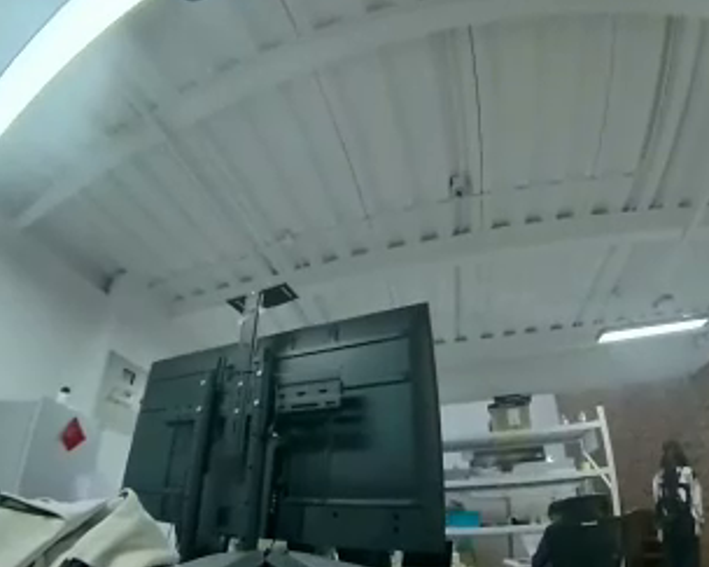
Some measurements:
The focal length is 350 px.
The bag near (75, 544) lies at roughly 21.4 centimetres from the camera.
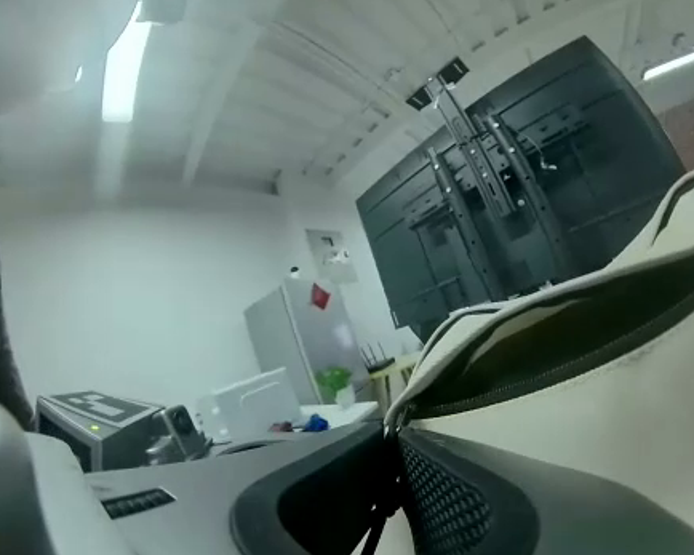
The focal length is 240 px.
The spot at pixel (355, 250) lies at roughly 274.9 centimetres from the camera.
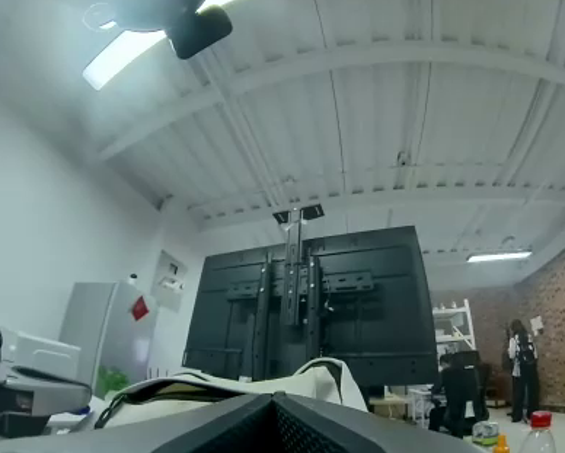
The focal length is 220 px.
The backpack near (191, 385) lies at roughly 18.7 centimetres from the camera.
